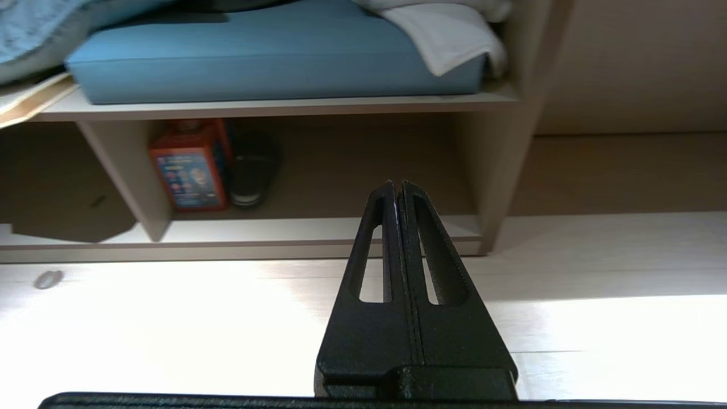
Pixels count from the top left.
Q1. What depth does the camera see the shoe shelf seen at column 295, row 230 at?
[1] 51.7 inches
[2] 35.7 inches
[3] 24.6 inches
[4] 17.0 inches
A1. 2

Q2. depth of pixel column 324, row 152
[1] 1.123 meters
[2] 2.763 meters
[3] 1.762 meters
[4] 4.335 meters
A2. 1

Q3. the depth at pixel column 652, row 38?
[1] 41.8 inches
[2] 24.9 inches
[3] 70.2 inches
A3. 1

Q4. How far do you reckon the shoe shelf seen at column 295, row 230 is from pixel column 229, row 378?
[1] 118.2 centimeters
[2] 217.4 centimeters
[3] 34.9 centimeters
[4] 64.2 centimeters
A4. 3

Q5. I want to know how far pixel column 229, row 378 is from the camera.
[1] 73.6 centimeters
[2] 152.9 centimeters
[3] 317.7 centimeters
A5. 1

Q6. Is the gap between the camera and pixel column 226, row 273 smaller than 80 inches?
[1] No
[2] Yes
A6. 2

